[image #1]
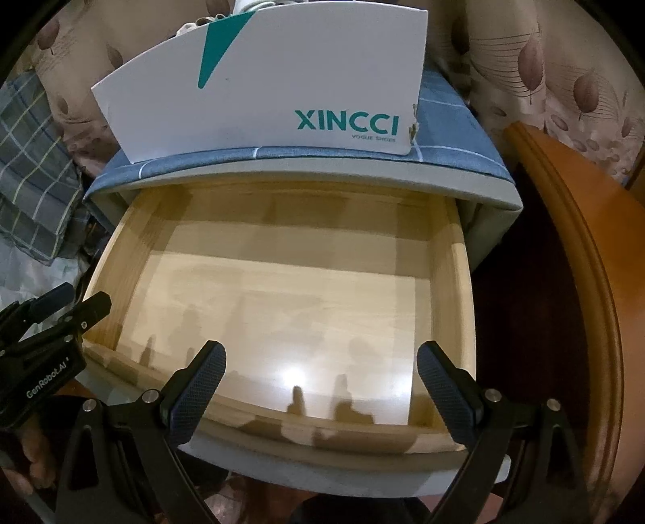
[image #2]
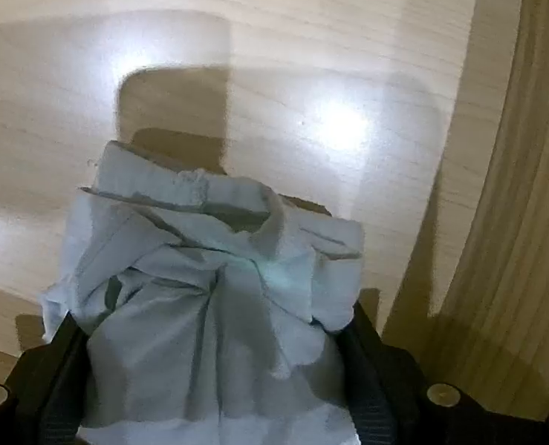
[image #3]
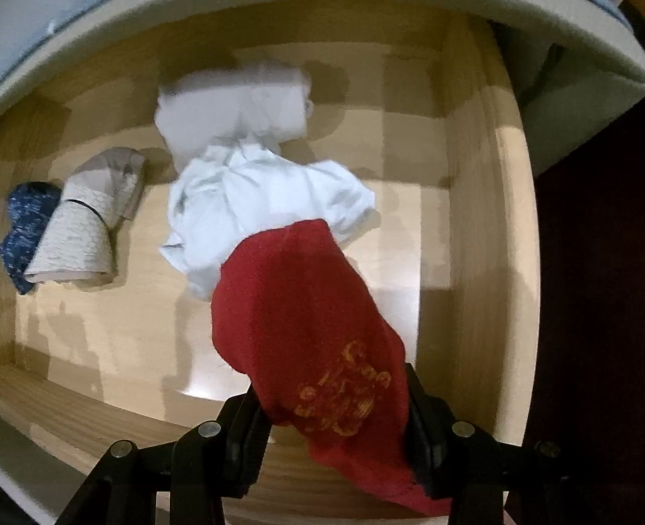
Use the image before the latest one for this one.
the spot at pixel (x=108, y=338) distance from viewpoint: 8.8 centimetres
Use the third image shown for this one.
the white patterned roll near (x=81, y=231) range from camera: 15.1 centimetres
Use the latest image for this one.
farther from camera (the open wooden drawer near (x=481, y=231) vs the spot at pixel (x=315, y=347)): the open wooden drawer near (x=481, y=231)
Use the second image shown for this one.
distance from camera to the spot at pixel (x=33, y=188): 11.5 centimetres
